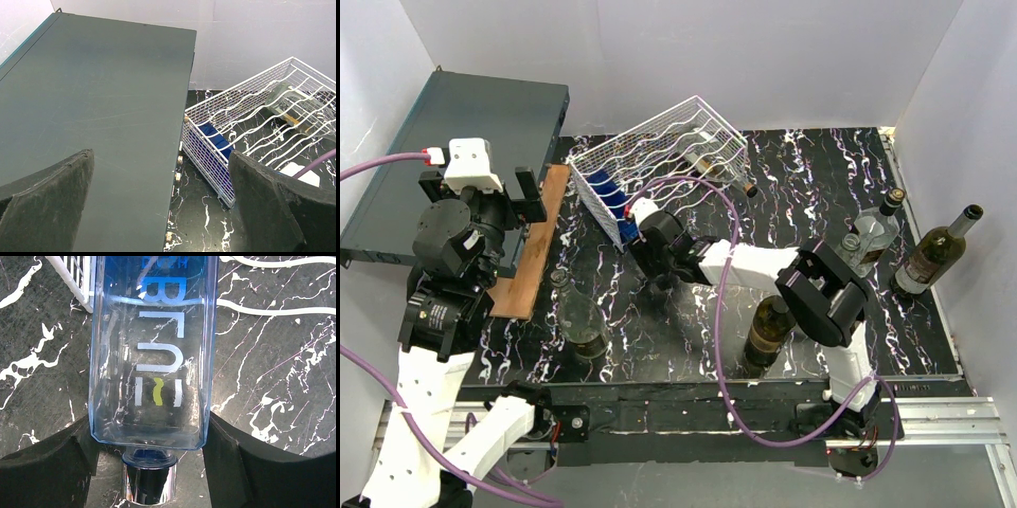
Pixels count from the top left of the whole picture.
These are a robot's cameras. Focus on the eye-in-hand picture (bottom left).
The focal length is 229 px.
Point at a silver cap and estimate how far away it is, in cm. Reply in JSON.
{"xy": [149, 483], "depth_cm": 12.3}
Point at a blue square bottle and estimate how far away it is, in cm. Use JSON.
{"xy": [152, 334], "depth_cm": 11.0}
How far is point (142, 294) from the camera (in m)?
0.109
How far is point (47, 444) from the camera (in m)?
0.087
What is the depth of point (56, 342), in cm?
17.4
